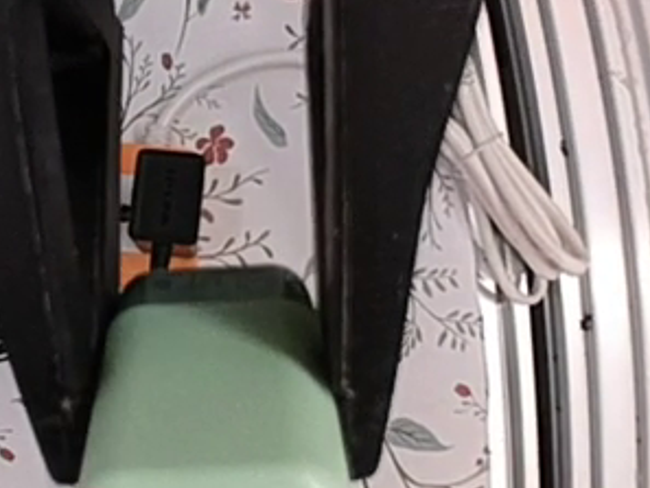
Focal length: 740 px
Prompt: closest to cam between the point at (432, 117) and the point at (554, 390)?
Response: Looks like the point at (432, 117).

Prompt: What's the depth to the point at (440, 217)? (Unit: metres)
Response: I'd estimate 0.364 meters.

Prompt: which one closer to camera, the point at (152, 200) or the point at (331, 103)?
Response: The nearer one is the point at (331, 103).

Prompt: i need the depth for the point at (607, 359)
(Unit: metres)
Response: The camera is 0.373 meters from the point at (607, 359).

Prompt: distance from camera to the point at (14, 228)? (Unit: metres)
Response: 0.068 meters or so.

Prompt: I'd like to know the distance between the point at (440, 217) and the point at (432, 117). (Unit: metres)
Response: Roughly 0.298 meters in a straight line.

